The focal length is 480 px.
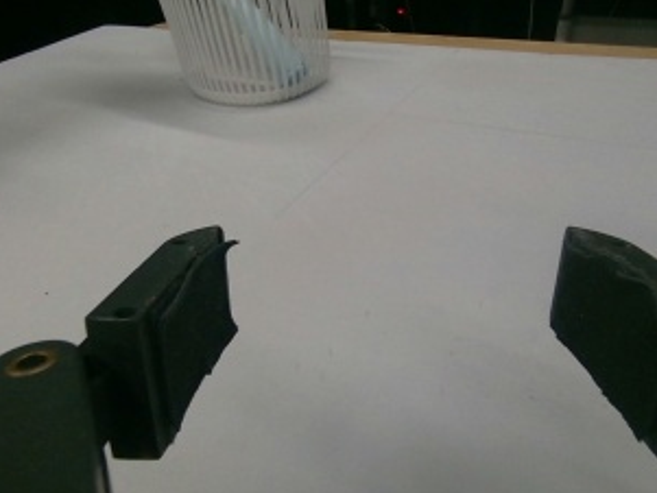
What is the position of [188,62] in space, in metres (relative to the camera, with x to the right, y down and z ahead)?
(-0.108, -0.144, 0.373)

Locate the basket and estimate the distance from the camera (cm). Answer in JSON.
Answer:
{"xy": [245, 35], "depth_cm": 32.9}

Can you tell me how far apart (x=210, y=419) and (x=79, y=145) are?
0.878ft

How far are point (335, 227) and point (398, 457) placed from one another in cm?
11.9

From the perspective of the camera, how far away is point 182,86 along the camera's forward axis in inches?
16.67

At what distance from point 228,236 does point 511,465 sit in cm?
16.3

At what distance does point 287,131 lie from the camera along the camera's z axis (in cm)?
32.7

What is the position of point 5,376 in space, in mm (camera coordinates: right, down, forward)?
(-42, 17, 64)

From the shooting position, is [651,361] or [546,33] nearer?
[651,361]

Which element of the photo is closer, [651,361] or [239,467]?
[651,361]

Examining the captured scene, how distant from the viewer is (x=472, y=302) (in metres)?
0.187

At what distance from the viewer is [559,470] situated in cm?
13.5

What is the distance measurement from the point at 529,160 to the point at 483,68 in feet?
0.489

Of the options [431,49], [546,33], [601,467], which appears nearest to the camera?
[601,467]

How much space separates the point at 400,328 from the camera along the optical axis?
183 millimetres

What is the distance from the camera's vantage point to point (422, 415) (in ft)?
0.504

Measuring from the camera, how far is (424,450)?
0.145 m

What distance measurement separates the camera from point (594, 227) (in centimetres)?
21.2
